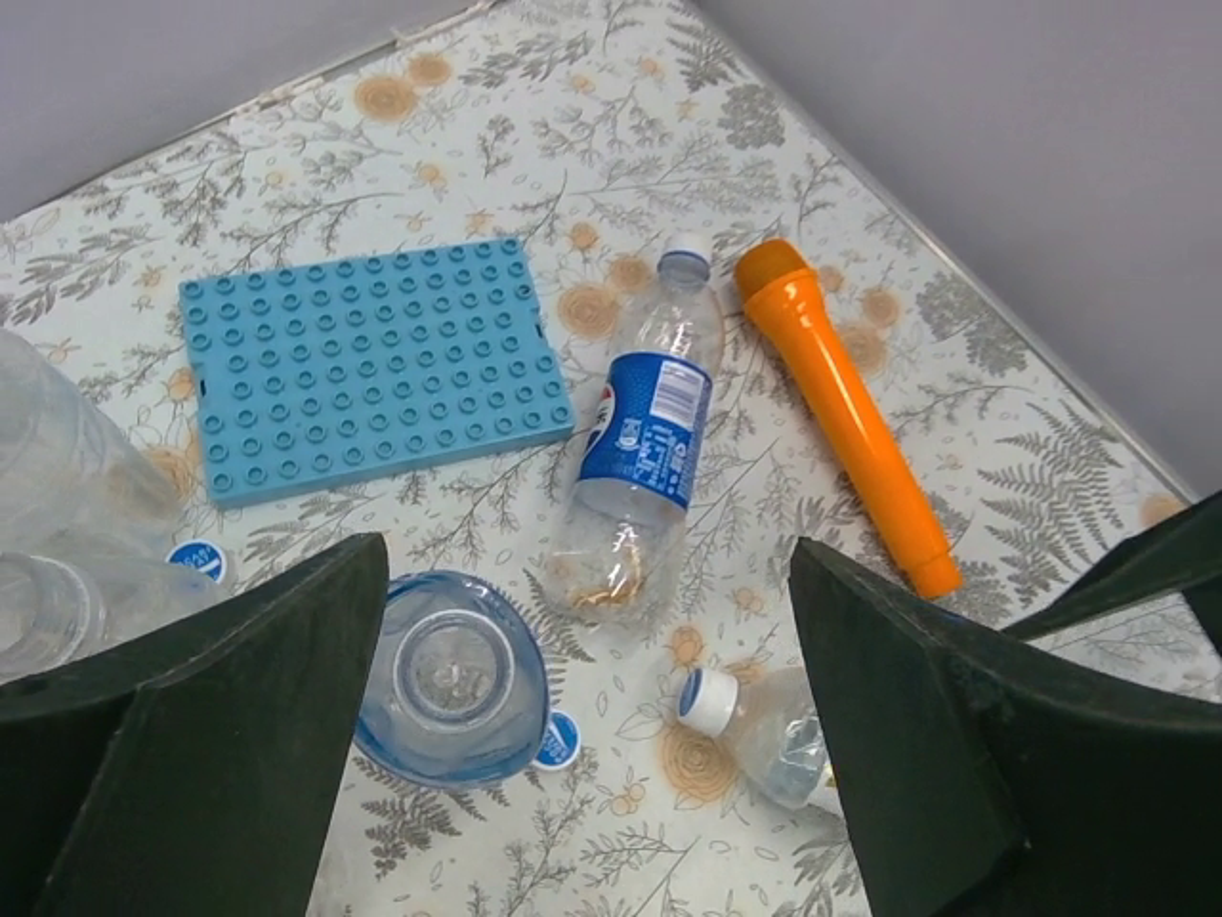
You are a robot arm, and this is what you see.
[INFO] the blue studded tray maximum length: 18.5 cm
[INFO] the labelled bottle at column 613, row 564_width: 5.5 cm
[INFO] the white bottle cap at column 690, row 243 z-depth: 43.9 cm
